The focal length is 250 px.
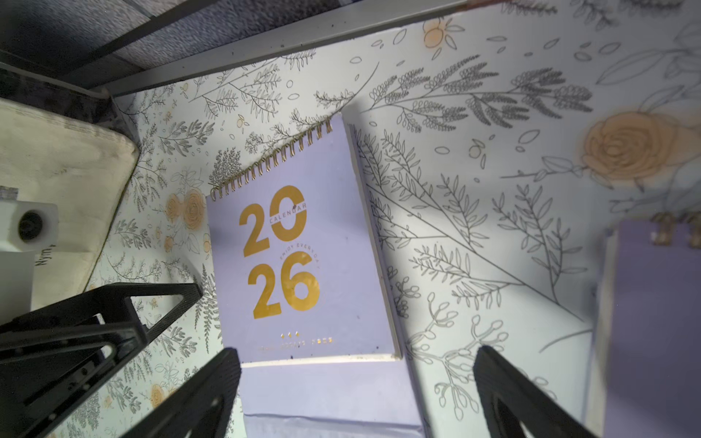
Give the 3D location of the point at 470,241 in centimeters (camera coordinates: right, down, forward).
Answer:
(6.1, 1.0, 12.8)

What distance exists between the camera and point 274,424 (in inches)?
7.45

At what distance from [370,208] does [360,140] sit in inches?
1.72

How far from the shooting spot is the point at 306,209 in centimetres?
16.6

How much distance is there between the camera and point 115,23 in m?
0.269

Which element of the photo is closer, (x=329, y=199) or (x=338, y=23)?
(x=329, y=199)

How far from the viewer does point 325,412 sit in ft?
0.550

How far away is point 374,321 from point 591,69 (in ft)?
0.493

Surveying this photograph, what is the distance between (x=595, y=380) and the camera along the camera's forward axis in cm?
10.2

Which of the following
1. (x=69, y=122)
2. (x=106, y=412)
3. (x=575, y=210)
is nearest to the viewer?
(x=575, y=210)

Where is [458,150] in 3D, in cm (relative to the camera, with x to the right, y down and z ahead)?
(5.7, -3.6, 13.3)

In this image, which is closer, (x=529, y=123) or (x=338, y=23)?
(x=529, y=123)

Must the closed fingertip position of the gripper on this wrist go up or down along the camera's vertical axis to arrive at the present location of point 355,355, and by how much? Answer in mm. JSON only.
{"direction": "down", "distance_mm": 22}

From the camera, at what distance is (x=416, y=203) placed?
5.61 inches

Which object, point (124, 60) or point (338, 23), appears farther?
point (124, 60)

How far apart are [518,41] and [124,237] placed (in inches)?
17.88

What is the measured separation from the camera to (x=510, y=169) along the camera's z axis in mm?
121

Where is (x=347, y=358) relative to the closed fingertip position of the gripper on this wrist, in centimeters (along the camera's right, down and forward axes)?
(-0.5, 2.6, 5.1)

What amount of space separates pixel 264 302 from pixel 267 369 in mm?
57

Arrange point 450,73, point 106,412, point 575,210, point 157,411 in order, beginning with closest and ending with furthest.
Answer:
1. point 157,411
2. point 575,210
3. point 450,73
4. point 106,412

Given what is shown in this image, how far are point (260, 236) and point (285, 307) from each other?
0.053 m

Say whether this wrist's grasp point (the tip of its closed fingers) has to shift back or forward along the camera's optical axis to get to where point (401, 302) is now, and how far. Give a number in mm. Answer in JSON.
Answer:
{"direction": "forward", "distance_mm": 50}

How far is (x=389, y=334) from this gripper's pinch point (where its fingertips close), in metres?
0.041

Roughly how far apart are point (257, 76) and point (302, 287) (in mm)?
173

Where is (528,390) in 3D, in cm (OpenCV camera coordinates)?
(4.9, 4.5, 6.9)

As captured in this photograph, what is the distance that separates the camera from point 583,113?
10.9 centimetres

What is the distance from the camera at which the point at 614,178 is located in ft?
0.339
